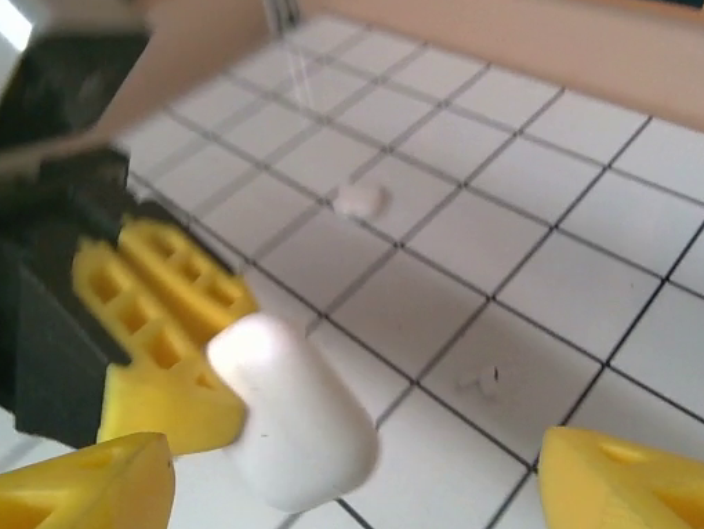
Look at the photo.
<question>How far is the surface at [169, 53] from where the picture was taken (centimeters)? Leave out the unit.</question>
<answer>76.9</answer>
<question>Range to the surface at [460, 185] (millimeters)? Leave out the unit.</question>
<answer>548</answer>
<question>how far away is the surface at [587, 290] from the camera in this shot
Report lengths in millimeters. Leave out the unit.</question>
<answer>449</answer>
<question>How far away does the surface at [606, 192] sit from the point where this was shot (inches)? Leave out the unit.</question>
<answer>20.3</answer>
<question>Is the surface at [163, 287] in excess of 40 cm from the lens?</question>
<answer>No.</answer>
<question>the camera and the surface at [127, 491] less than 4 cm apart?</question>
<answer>No.</answer>
